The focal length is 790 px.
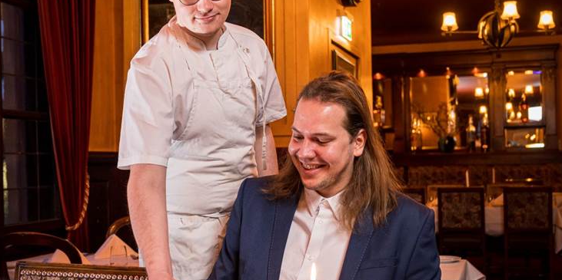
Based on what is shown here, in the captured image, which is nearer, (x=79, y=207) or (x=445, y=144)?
(x=79, y=207)

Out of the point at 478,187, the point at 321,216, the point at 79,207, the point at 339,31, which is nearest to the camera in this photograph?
the point at 321,216

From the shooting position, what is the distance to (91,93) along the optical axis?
5592mm

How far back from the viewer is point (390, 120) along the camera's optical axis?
13379 millimetres

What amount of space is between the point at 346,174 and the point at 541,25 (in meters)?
8.03

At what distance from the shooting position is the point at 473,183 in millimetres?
12892

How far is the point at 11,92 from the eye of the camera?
200 inches

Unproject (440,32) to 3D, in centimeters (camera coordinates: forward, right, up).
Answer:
(1290, 254, 172)

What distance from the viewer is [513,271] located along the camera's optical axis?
912 centimetres

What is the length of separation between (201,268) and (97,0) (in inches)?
156

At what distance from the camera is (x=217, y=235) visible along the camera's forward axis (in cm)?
241

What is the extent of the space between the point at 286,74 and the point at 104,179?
5.09 feet

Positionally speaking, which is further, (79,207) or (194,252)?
(79,207)

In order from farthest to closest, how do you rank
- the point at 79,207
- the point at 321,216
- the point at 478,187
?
the point at 478,187, the point at 79,207, the point at 321,216

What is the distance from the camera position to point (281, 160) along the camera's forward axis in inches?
225

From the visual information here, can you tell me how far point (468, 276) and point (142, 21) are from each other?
332 cm

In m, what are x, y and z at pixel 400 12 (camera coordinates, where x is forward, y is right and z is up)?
(11.52, 1.71, 1.82)

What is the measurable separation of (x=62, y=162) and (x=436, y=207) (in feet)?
15.0

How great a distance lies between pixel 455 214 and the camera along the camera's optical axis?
8.32m

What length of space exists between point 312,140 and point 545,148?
36.9 ft

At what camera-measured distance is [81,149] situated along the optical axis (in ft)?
18.0

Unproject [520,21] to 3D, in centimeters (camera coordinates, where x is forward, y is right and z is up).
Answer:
(1251, 367, 183)

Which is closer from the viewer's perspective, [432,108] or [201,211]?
[201,211]
